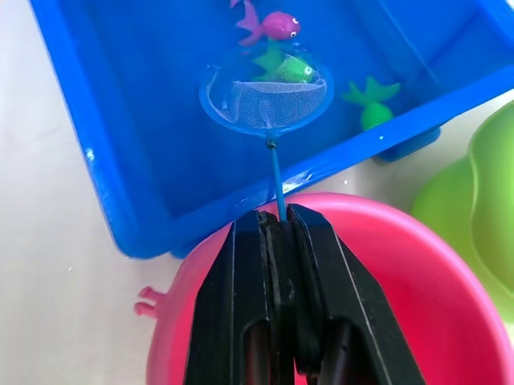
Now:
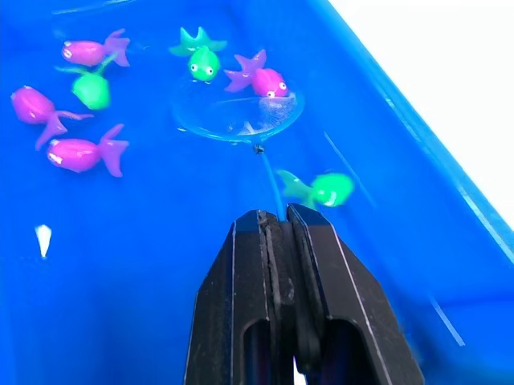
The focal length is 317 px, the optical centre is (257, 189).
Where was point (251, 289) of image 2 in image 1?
on the gripper
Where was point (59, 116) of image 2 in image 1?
out of view
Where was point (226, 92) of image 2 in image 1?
out of view
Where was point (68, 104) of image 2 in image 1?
out of view
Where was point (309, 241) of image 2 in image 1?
on the gripper
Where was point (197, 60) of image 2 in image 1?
out of view
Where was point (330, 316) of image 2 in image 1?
on the gripper
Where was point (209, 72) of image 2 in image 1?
out of view
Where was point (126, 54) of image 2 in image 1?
out of view
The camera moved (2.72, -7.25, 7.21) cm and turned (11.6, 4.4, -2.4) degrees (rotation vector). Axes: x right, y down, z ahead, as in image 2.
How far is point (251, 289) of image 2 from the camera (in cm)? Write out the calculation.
In image 1: it moves with the camera, so can't triangulate
Depth by eye ≈ 6.0 cm
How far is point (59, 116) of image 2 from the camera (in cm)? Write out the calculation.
In image 1: out of view, so can't triangulate
Depth by eye ≈ 18.2 cm
